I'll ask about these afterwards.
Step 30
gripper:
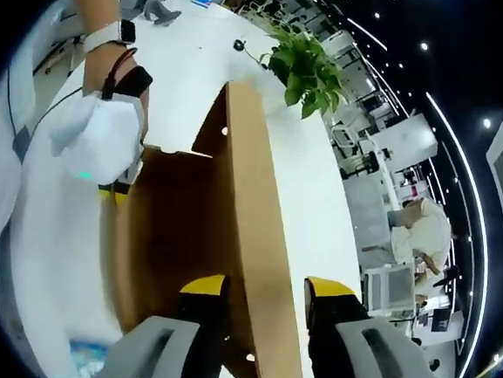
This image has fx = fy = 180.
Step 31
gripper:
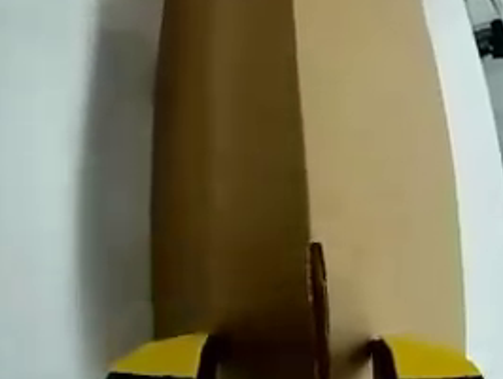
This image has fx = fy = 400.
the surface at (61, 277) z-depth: 144 millimetres
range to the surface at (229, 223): 125 millimetres
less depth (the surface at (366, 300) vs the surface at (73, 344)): the surface at (366, 300)
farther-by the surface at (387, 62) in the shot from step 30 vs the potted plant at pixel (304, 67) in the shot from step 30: 3235 millimetres
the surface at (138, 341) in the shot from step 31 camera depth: 163 millimetres
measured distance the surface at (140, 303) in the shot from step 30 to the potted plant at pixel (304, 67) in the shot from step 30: 727 millimetres
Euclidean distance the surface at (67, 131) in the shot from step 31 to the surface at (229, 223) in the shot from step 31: 84 millimetres
